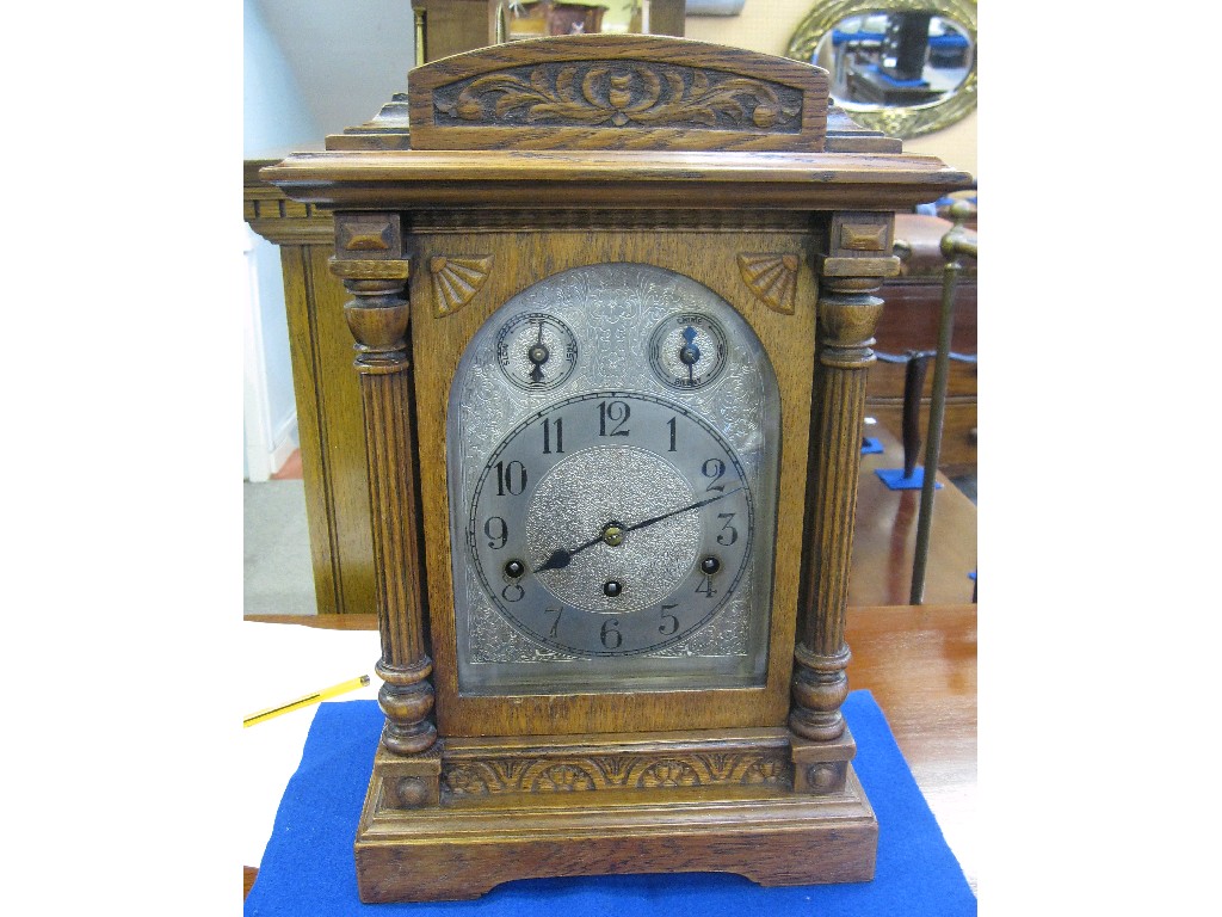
### Estimate the distance between the camera and the clock case cornice at pixel <612, 134>.
59.9 centimeters

### Need the wooden clock case's length.
39.4 centimeters

### is the subsidiary regulation dial at pixel <537, 351> thinner than 3 centimeters across
Answer yes or no.
No

### check: width of the silvered clock dial at pixel <612, 488> < 30 centimeters? Answer yes or no.
Yes

### will need to grip the yellow pencil, how wide is it
0.7 centimeters

